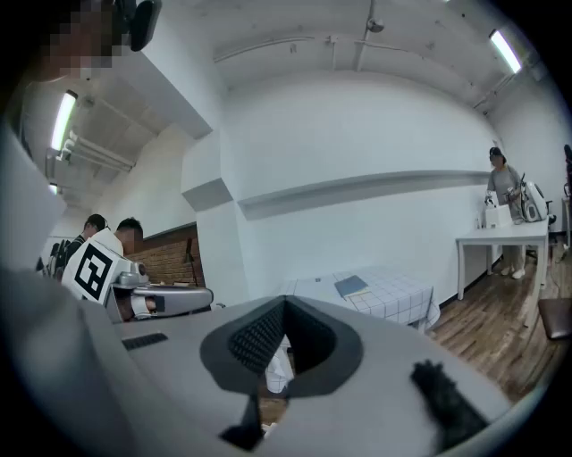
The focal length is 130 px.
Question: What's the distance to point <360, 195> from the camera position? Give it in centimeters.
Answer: 100.4 centimeters

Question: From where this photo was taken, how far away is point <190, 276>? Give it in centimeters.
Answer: 114.0 centimeters

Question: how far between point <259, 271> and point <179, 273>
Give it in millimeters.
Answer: 928 millimeters

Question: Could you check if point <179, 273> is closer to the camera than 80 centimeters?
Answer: no

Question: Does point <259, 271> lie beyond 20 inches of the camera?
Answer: yes

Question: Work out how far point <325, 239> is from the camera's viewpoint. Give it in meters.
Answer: 1.027 meters

